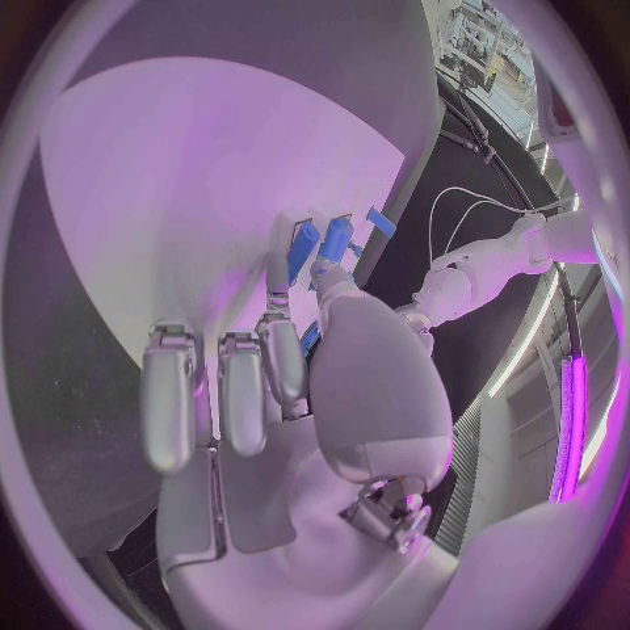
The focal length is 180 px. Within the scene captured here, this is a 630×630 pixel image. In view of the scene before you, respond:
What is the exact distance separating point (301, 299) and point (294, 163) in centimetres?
14.7

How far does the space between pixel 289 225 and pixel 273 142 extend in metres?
0.052

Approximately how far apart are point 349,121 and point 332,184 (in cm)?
4.5

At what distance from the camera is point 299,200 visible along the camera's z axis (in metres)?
0.115

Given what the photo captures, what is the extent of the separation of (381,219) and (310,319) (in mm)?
180

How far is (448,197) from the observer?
47.0cm

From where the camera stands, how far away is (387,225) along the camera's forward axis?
0.708 feet

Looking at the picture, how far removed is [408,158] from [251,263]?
0.364m

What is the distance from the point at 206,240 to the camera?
7.6cm

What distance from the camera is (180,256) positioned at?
0.068 metres

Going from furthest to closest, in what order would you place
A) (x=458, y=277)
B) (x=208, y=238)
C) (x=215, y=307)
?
(x=458, y=277) > (x=215, y=307) > (x=208, y=238)

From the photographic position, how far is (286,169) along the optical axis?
9.0cm

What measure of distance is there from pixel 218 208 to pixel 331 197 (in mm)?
104

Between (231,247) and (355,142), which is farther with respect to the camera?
(355,142)

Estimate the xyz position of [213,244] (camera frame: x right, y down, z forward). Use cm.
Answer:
(-4.9, -2.9, 8.1)

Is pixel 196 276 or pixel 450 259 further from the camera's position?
pixel 450 259

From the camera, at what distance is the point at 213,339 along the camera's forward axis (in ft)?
0.404

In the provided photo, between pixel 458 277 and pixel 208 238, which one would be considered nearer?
pixel 208 238

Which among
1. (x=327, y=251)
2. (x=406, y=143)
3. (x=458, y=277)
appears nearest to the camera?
(x=327, y=251)

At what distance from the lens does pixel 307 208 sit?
0.126m

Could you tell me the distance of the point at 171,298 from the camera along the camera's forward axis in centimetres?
7.4

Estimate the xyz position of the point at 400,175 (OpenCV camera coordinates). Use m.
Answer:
(0.190, -0.229, 0.292)

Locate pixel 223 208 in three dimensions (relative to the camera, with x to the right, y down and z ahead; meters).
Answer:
(-0.041, -0.041, 0.074)
